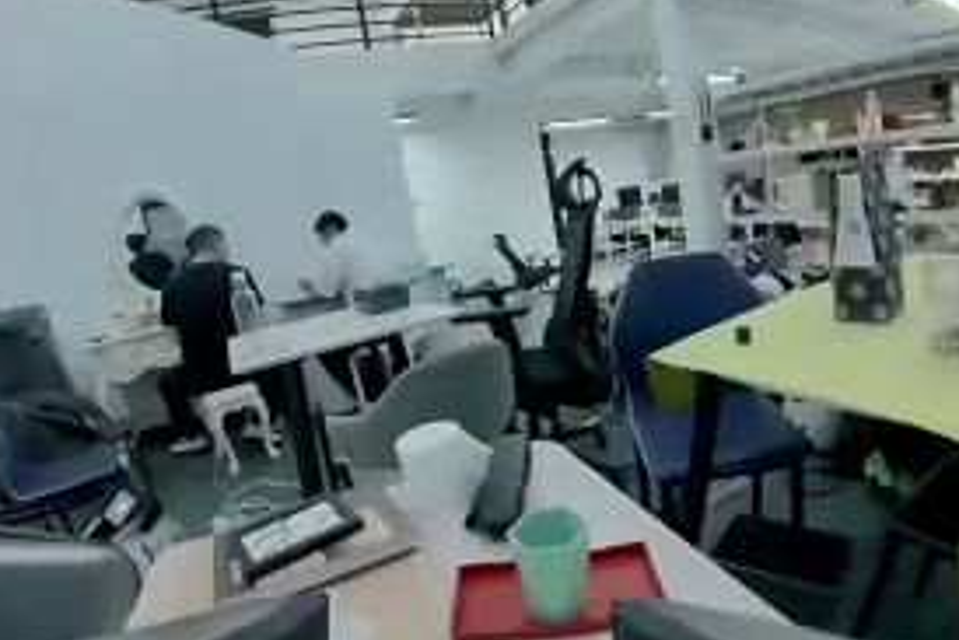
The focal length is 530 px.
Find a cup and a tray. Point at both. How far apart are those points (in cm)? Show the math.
Cup: at (547, 540), depth ≈ 45.7 cm
Tray: at (484, 606), depth ≈ 47.7 cm
Offset across the image ≈ 9.4 cm
Depth offset = 47.7 − 45.7 = 2.0 cm
Distance = √(offset across the image² + depth offset²) = √(9.4² + 2.0²) = 9.6 cm
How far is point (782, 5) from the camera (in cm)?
352.8
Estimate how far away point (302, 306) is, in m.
2.60
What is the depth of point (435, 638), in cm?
45.0
